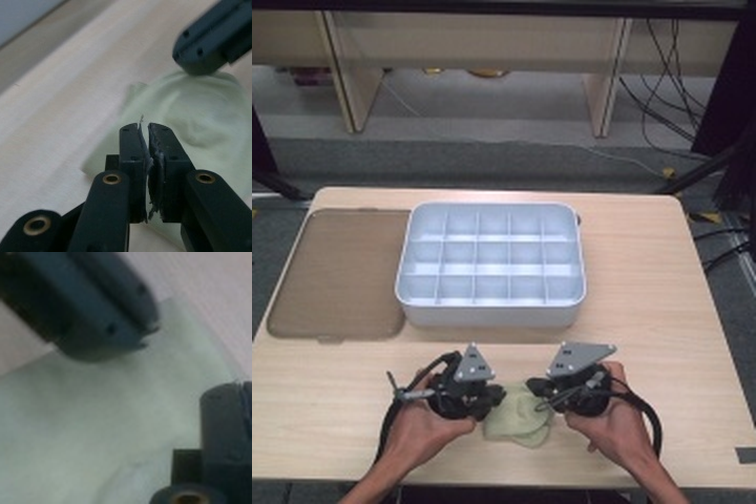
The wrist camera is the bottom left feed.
Out of the spot at pixel <215, 465> and the spot at pixel <231, 283>, the one further from the camera is the spot at pixel <231, 283>.
Ranking the spot at pixel <244, 502> and the cloth near <62, 445> by depth, the farther comes out as the cloth near <62, 445>.
For the spot at pixel <242, 428> versus the spot at pixel <88, 253>, the deeper object is the spot at pixel <88, 253>.
Seen from the camera, the spot at pixel <97, 413> lies at a depth of 16.5 cm.
Measured point to point, the spot at pixel <215, 465> and the cloth near <62, 445> are 9.6 cm apart.
The straight-line distance between the spot at pixel <88, 253> and the spot at pixel <244, 502> is 8.6 cm.
